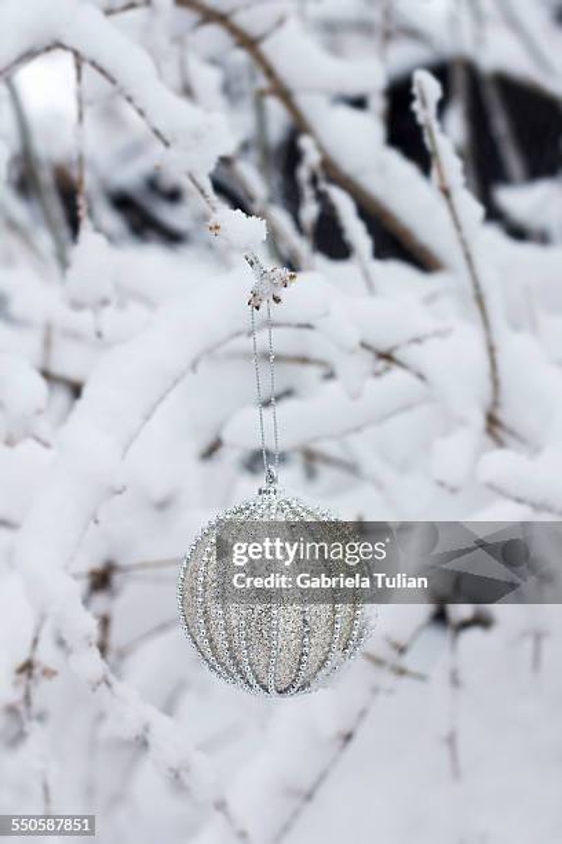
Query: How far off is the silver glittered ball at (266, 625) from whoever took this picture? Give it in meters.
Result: About 0.566 meters
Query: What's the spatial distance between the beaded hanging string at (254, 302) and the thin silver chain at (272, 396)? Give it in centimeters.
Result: About 9.3 centimeters
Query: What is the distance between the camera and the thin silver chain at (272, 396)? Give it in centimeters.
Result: About 62.5 centimeters
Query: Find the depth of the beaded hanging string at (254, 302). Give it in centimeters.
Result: About 53.9 centimeters
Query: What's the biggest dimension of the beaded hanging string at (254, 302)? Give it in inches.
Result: About 3.6 inches
